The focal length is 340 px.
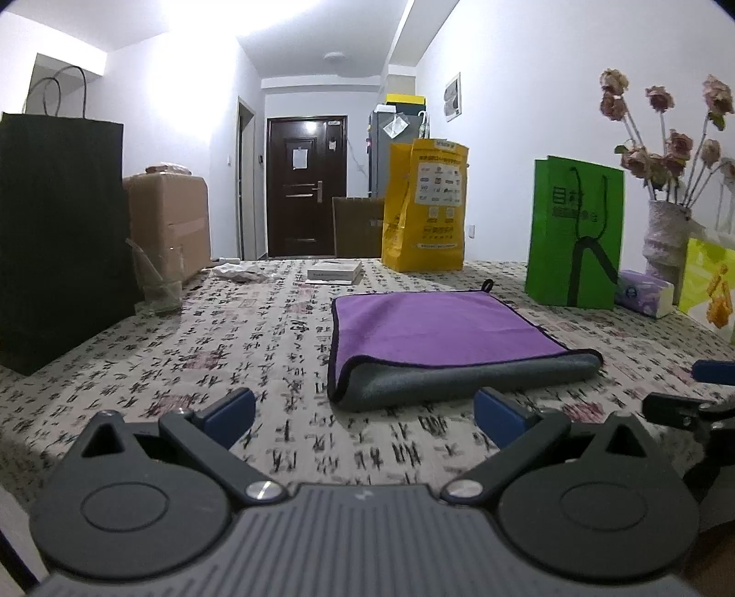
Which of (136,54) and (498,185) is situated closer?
(498,185)

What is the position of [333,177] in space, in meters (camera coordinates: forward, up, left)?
(4.568, 1.809, 0.449)

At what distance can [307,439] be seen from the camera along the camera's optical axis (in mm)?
239

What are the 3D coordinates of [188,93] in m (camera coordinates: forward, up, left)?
(2.298, 1.871, 1.565)

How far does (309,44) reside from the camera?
9.676 feet

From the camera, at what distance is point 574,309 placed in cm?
53.7

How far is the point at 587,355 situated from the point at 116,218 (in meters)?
0.661

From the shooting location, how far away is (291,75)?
12.614ft

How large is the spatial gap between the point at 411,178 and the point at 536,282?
0.350 m

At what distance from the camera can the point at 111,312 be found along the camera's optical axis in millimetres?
421

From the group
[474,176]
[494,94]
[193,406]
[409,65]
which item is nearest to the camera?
[193,406]

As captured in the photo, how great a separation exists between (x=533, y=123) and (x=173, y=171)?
57.56 inches

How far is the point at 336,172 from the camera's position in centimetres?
455.5

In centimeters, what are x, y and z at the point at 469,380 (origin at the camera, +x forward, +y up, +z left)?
(29.2, -6.6, -9.3)

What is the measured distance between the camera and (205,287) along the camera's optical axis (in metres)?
0.634

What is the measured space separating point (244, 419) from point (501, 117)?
195.8 cm

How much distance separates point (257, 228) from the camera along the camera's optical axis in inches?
173.39

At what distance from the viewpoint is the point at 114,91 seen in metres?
2.125

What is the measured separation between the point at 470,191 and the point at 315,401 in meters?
2.163

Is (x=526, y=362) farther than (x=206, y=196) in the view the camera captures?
No

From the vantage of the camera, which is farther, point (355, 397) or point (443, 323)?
point (443, 323)

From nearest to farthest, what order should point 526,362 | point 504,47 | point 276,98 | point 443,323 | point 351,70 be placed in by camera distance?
point 526,362, point 443,323, point 504,47, point 351,70, point 276,98

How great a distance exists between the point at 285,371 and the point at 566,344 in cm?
35.3
